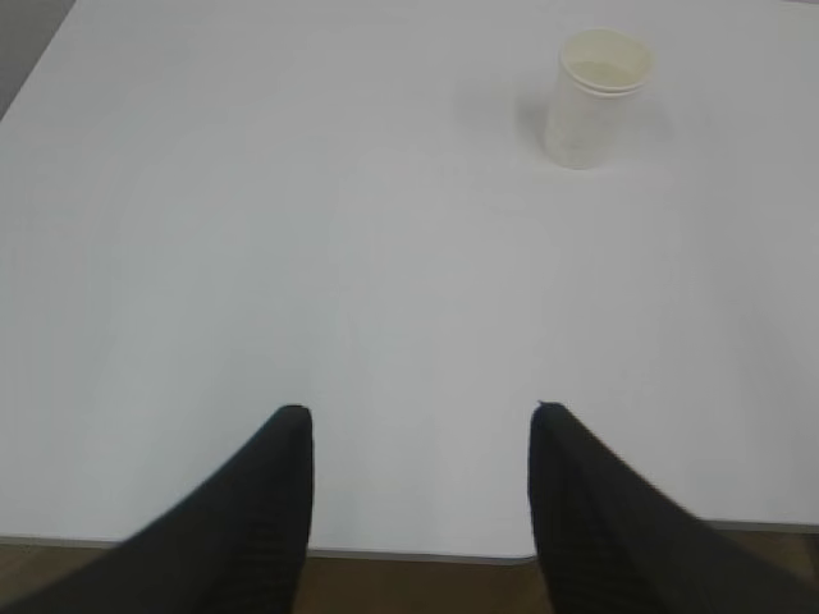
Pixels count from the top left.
Centering the claw on the cup at (604, 64) means moving it 0.126 metres to the right and 0.059 metres up.
Depth-wise, along the approach, the cup at (604, 64) lies in front of the fingers by 0.347 metres.
